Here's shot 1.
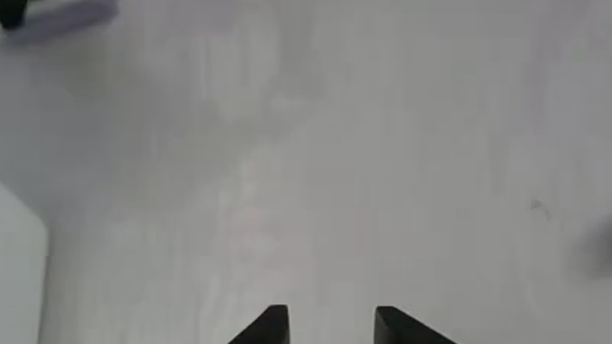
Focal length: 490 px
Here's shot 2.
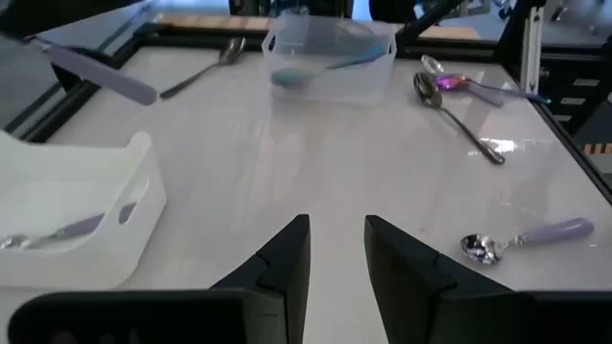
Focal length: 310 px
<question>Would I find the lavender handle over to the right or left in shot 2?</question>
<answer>right</answer>
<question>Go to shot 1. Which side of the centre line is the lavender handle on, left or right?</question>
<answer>left</answer>
